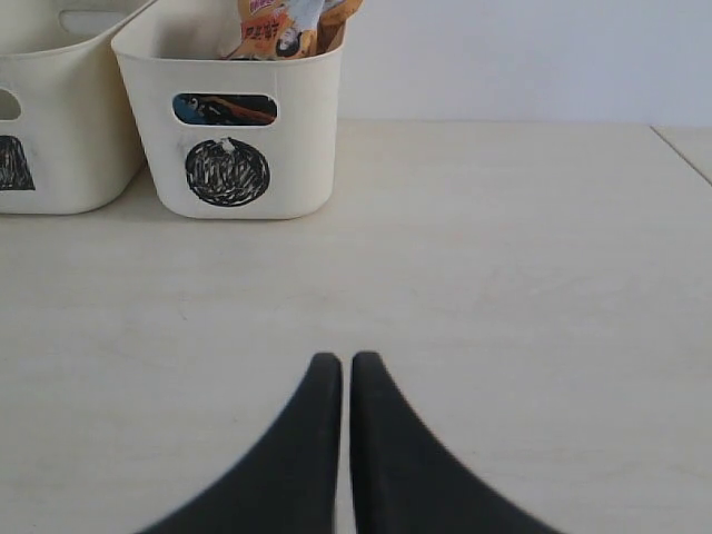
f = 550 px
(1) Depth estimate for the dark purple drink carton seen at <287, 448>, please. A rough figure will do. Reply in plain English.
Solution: The camera can't see the dark purple drink carton from here.
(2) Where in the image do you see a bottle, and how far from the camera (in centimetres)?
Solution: I can't see the bottle here.
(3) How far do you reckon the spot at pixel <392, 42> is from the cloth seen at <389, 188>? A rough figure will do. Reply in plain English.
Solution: I can't find the cloth in this picture.
